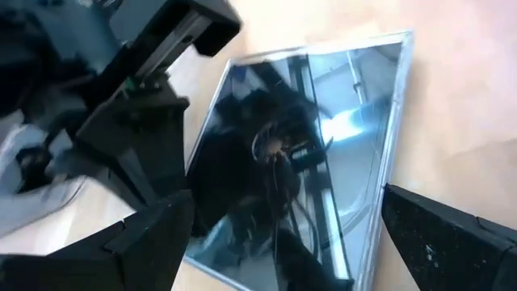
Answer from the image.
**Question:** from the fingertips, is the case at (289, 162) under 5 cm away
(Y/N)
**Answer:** Y

